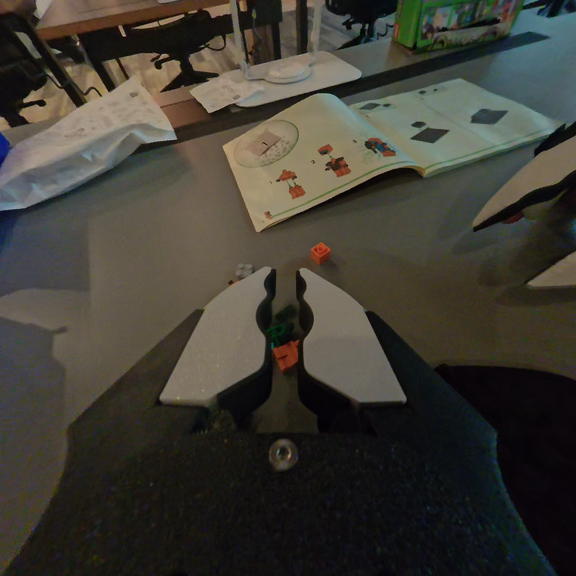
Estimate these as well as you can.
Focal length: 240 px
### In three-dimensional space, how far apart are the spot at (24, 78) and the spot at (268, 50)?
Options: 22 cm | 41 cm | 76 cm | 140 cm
140 cm

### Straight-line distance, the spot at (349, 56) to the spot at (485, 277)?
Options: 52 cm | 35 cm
52 cm

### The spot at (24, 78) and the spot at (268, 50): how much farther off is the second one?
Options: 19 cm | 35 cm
35 cm

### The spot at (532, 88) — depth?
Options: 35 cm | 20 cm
35 cm

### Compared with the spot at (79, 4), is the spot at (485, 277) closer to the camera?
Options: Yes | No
Yes

